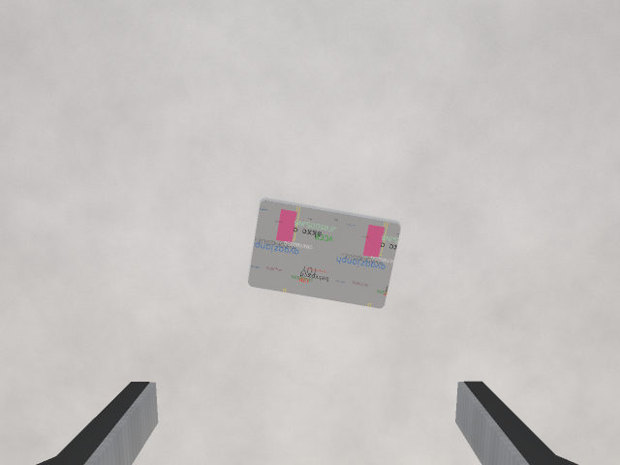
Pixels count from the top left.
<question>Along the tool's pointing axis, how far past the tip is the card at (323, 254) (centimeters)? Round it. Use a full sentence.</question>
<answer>For the fingertips to be even with the card at (323, 254), the arm must advance 10 centimeters.</answer>
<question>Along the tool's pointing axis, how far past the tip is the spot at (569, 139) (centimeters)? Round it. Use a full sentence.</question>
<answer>For the fingertips to be even with the spot at (569, 139), the arm must advance 10 centimeters.</answer>
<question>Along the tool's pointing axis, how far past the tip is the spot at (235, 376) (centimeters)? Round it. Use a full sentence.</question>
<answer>For the fingertips to be even with the spot at (235, 376), the arm must advance 11 centimeters.</answer>
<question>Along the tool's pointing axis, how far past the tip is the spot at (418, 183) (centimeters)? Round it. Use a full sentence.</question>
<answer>For the fingertips to be even with the spot at (418, 183), the arm must advance 10 centimeters.</answer>
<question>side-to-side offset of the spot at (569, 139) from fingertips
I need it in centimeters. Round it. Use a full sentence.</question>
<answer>The TCP must translate sideways to align with the spot at (569, 139), by 15 centimeters to the right.</answer>
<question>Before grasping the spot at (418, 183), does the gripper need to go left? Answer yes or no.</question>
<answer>No</answer>
